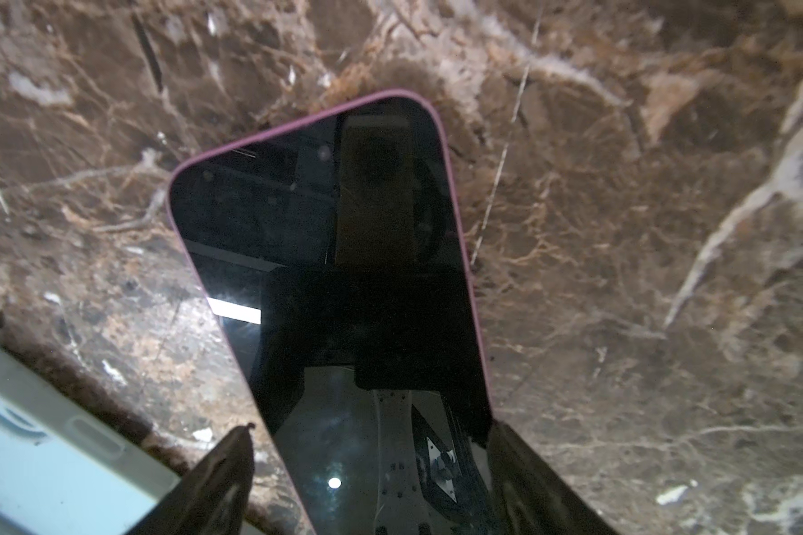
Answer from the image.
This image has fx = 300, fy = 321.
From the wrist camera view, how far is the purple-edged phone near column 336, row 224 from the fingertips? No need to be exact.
The Euclidean distance from the gripper fingertips to the purple-edged phone near column 336, row 224 is 6 cm.
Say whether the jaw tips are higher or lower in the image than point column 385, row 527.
In the image, the jaw tips appear higher than point column 385, row 527.
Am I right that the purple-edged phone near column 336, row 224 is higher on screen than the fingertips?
Yes.
